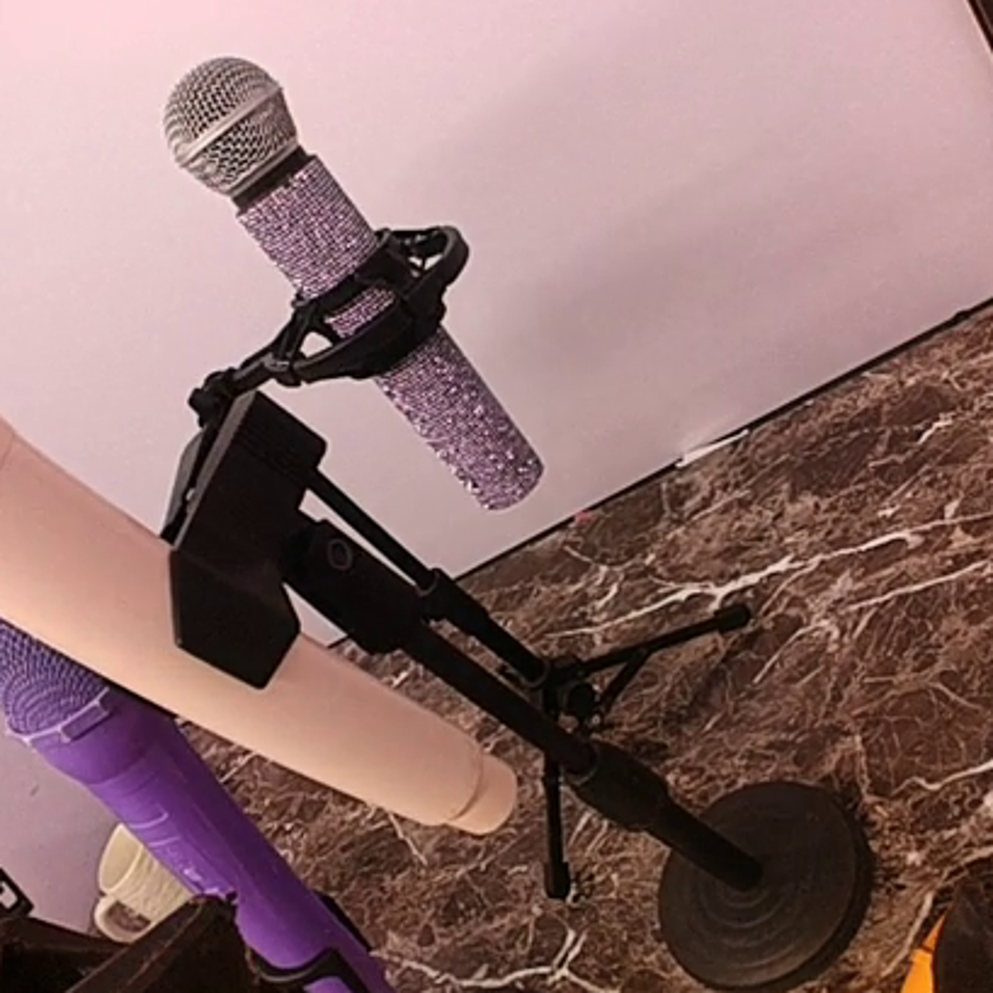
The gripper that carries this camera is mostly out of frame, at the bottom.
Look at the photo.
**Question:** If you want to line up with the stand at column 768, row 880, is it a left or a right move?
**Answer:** right

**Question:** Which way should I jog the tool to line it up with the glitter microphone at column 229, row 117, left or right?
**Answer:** left

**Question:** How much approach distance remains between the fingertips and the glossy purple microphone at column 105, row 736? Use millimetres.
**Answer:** 90 mm

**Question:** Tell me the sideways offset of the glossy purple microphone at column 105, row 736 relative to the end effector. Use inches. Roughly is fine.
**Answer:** left 5 in

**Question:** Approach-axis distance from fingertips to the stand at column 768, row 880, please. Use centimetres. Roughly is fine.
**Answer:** 19 cm

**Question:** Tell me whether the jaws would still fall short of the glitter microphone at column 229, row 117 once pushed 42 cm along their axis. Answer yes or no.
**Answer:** no

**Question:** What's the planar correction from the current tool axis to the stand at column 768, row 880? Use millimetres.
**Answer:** right 80 mm; down 209 mm

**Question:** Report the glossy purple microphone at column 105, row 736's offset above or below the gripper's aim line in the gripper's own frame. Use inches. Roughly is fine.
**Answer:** down 2 in

